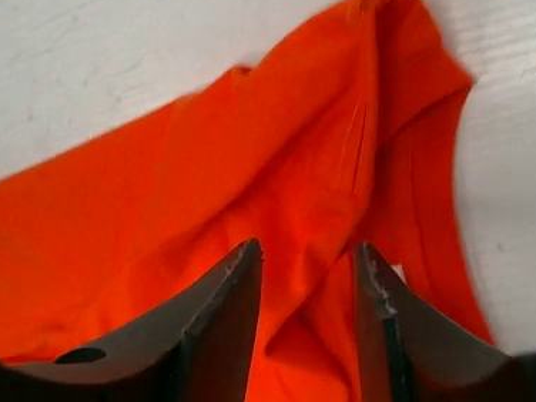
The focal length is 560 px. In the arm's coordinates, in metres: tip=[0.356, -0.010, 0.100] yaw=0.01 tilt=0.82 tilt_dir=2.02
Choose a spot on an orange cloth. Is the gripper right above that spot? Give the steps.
Orange cloth: at (315, 153)
Spot straight below the gripper: (400, 204)
Gap right in the picture ≈ -0.032 m
Gap up in the picture ≈ 0.020 m
Picture right, in the arm's axes = (cos(yaw), sin(yaw)) = (cos(0.01), sin(0.01)) = (1.000, 0.010)
Picture up, in the arm's axes = (-sin(yaw), cos(yaw)) = (-0.010, 1.000)
Move = gap right × picture right + gap up × picture up = -0.032 × (1.000, 0.010) + 0.020 × (-0.010, 1.000) = (-0.032, 0.020) m
Target = tip + move = (0.356, -0.010) + (-0.032, 0.020) = (0.324, 0.010) m
Distance to move = √((-0.032)² + 0.020²) = 0.038 m
Lined up (within 0.02 m)? 0.038 ≥ 0.02, so no
